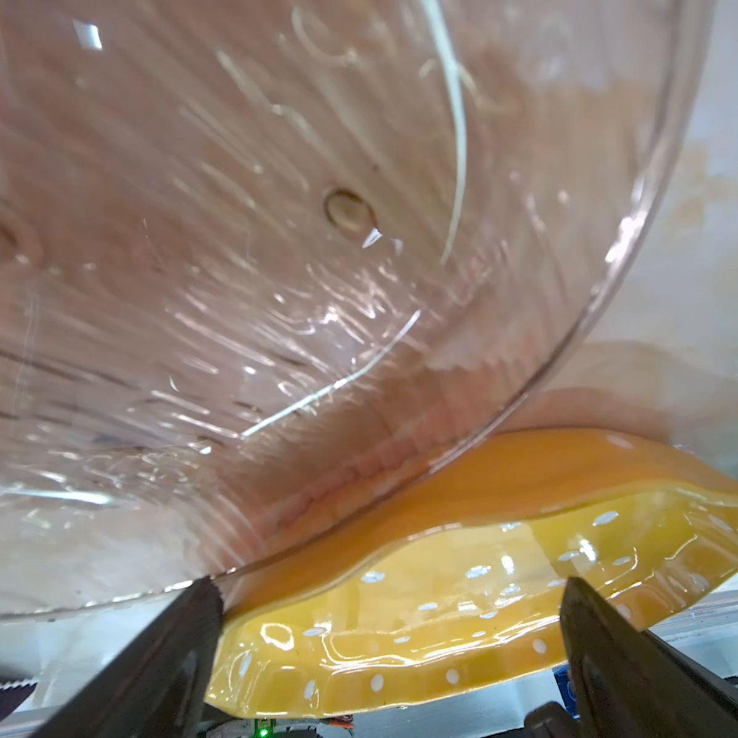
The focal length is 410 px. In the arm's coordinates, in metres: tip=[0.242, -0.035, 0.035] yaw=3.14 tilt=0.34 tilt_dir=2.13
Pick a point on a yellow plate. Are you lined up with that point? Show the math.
Yellow plate: at (409, 611)
Spot straight below the gripper: (368, 487)
Offset right in the image ≈ 0.012 m
Offset up in the image ≈ -0.073 m
Image right, in the arm's axes = (cos(yaw), sin(yaw)) = (cos(3.14), sin(3.14)) = (-1.000, 0.002)
Image up, in the arm's axes = (-sin(yaw), cos(yaw)) = (-0.002, -1.000)
Move = offset right * image right + offset up * image up = 0.012 * (-1.000, 0.002) + (-0.073) * (-0.002, -1.000) = (-0.012, 0.073) m
New position = tip + move = (0.242, -0.035) + (-0.012, 0.073) = (0.230, 0.038) m
Distance to move = sqrt((-0.012)^2 + 0.073^2) = 0.074 m
Lined up (within 0.02 m)? 0.074 >= 0.02, so no
